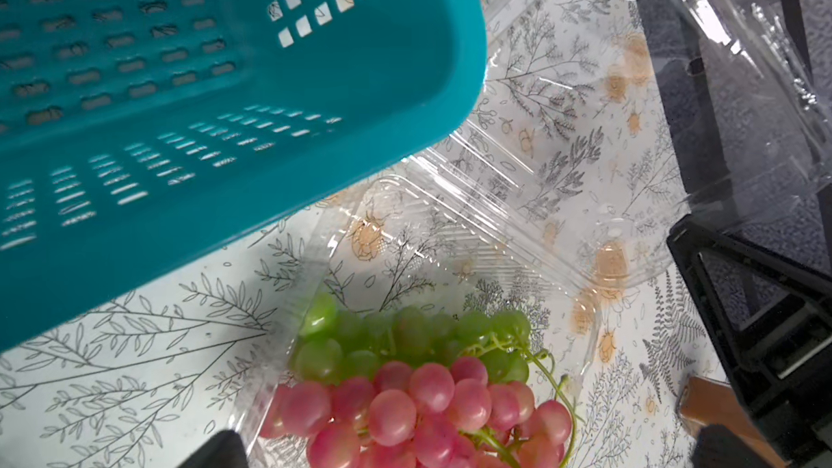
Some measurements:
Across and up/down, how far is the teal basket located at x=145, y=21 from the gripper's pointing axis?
12.4 cm to the left and 6.0 cm up.
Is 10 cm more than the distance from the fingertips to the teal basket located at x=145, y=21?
No.
